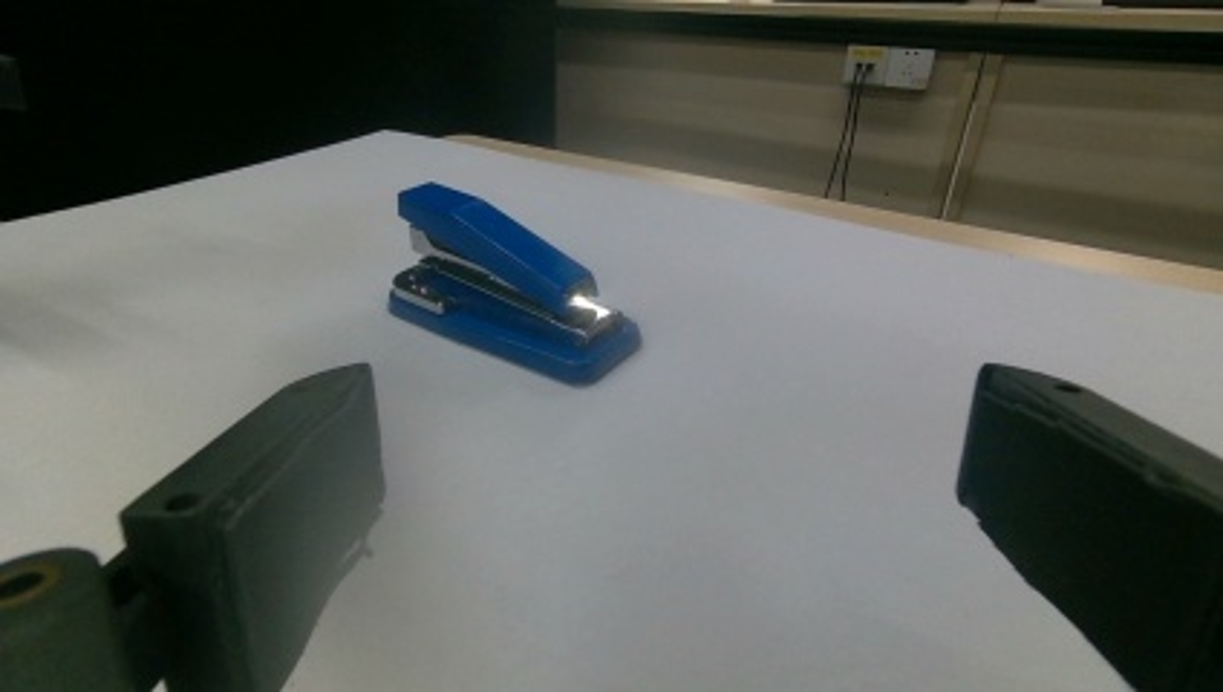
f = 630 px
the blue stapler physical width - 57mm.
